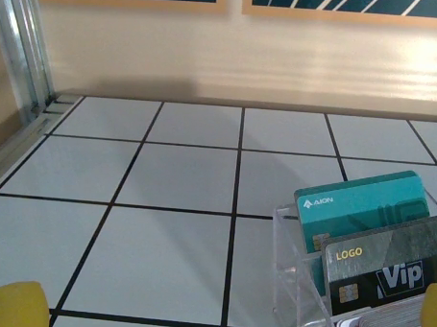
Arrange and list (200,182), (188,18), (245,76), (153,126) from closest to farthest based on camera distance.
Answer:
(200,182)
(153,126)
(188,18)
(245,76)

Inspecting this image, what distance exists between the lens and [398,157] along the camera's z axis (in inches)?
15.00

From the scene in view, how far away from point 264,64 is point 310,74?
60 millimetres

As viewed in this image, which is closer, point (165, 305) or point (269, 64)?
point (165, 305)

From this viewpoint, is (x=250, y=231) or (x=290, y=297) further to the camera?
(x=250, y=231)

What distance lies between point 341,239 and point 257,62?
1.074 feet

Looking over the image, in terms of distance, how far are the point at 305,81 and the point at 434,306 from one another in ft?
1.38

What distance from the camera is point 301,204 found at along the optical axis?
209mm

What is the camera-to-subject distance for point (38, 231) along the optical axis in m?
0.28

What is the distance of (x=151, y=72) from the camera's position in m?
0.50

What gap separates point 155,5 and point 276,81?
0.17 m

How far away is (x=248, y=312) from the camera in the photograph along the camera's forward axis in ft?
0.75

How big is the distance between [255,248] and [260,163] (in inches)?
4.39

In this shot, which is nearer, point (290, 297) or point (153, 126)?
point (290, 297)

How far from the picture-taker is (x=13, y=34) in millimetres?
452

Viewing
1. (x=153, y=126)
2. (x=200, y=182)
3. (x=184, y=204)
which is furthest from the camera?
(x=153, y=126)

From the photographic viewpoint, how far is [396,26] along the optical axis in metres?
0.44

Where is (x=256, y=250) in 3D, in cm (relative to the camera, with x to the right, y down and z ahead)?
(2.7, 6.3, 27.1)

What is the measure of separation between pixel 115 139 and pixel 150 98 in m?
0.14

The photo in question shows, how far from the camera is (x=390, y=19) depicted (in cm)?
43.3

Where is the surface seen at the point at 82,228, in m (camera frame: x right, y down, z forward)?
(-0.102, 0.048, 0.286)

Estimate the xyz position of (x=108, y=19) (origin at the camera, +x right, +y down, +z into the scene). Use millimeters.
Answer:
(-134, -176, 466)

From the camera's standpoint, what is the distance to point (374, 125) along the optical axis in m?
0.44
